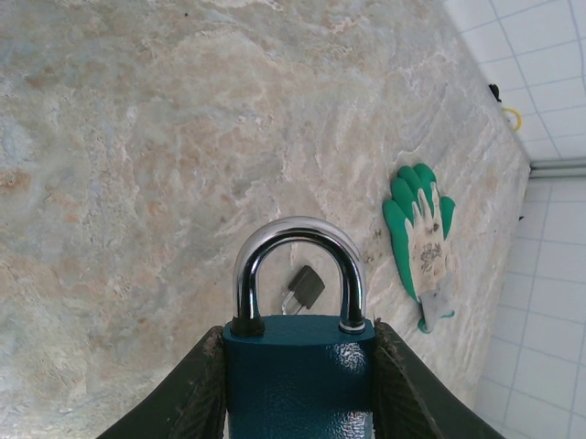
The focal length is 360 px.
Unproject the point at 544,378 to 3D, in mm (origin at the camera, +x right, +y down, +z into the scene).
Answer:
(439, 273, 618)

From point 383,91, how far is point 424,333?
12.65 inches

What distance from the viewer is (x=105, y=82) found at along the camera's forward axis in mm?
228

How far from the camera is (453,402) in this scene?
0.193 ft

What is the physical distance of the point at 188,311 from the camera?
0.891 feet

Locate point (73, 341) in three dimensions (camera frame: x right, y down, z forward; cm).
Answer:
(-13.8, 7.6, 22.5)

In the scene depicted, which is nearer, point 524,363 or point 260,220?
point 260,220

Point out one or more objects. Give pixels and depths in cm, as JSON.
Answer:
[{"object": "teal-blue padlock", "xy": [298, 380], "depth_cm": 8.3}, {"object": "green-and-white glove", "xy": [423, 240], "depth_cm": 43.7}]

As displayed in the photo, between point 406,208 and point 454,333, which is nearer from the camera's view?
point 406,208

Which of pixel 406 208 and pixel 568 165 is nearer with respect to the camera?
pixel 406 208

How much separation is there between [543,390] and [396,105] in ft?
1.84

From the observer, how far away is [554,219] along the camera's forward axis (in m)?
0.71

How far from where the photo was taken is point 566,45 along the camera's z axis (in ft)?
1.65

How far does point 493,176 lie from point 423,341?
309 mm

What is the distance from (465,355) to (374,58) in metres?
0.47

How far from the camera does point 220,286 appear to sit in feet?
0.94

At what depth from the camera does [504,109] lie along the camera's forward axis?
655 millimetres

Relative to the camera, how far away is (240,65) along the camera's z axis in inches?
11.37
